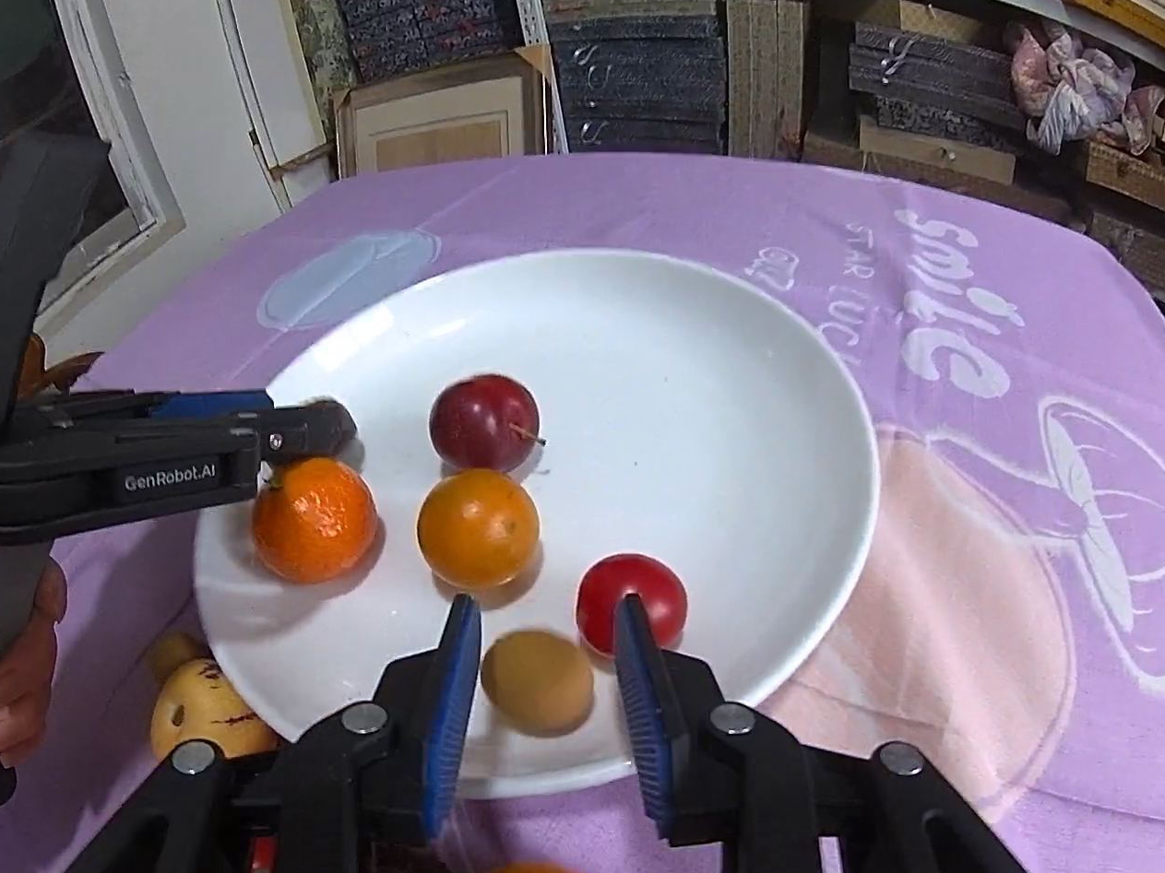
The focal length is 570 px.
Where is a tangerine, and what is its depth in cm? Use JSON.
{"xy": [315, 520], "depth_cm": 17.7}
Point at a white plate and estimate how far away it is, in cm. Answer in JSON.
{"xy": [689, 345], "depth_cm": 24.9}
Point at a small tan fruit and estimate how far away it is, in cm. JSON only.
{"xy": [537, 681], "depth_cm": 12.7}
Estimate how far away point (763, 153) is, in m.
1.040
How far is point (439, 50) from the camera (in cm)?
116.3
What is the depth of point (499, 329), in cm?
28.3
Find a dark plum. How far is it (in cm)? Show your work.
Position in the image: (483, 420)
Opposite edges: (430, 417), (538, 427)
Apparent size = √((538 - 430)² + (427 - 417)²) = 108 px
Real size ≈ 4.0 cm
Depth = focal length · real size / apparent size = 570 · 4.0 / 108 = 21.1 cm
